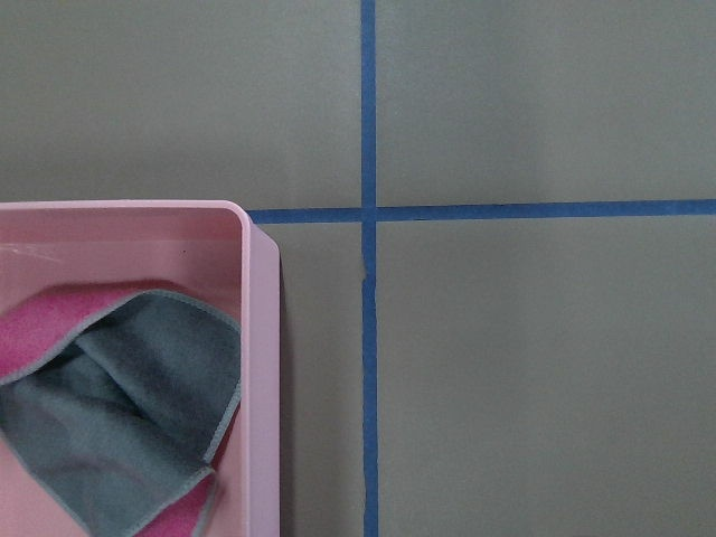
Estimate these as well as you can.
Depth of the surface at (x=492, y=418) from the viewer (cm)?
35 centimeters
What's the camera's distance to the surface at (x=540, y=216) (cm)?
36 centimeters
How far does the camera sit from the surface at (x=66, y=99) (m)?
0.39 meters
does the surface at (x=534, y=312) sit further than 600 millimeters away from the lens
no
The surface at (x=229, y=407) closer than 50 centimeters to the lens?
yes
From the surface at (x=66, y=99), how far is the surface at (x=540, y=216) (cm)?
36 centimeters
